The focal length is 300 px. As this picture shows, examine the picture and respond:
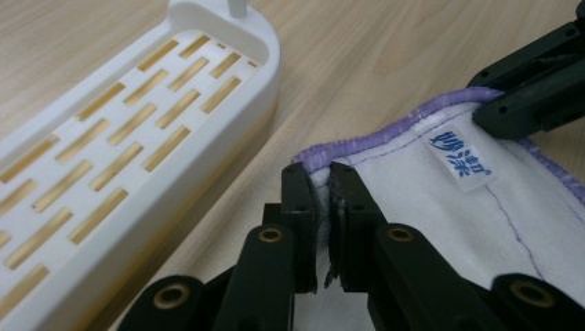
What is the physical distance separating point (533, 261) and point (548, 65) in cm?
7.3

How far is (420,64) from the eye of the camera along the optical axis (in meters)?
0.154

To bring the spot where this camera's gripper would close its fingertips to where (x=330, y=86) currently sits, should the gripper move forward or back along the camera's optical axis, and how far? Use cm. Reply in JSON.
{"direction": "forward", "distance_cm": 3.1}

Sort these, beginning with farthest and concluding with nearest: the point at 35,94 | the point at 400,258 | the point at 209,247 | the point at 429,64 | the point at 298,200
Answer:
the point at 429,64, the point at 35,94, the point at 209,247, the point at 298,200, the point at 400,258

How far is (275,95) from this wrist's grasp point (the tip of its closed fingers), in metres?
0.042

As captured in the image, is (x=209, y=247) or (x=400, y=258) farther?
(x=209, y=247)

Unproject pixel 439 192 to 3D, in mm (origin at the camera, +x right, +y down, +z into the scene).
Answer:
(47, 9, 96)

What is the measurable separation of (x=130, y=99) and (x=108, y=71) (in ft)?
0.055

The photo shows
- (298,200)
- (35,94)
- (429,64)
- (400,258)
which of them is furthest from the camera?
(429,64)

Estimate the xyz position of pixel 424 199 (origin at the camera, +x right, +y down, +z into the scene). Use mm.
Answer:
(42, 11, 96)

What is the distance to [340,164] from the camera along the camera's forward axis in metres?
0.100

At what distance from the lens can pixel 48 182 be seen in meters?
0.104

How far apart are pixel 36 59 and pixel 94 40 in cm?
2.7

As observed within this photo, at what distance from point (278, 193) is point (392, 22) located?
120 mm

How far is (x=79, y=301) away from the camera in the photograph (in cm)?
8.4

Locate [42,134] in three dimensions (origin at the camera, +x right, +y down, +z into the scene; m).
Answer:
(-0.093, -0.012, 0.110)

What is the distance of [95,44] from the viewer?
0.146m

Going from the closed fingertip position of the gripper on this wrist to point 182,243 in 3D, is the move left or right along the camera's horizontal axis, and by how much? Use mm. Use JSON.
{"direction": "left", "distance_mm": 50}

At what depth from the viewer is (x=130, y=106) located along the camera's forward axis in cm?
11.9

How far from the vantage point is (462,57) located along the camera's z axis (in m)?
0.158

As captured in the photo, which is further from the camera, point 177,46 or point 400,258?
point 177,46

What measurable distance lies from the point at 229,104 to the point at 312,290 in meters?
0.068

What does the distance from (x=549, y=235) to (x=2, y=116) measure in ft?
0.696

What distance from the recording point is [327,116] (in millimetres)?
137

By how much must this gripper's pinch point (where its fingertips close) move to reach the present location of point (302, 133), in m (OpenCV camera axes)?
(-0.005, -0.022, 0.019)

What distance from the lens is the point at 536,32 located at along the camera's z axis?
0.558 feet

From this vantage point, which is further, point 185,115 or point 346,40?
point 346,40
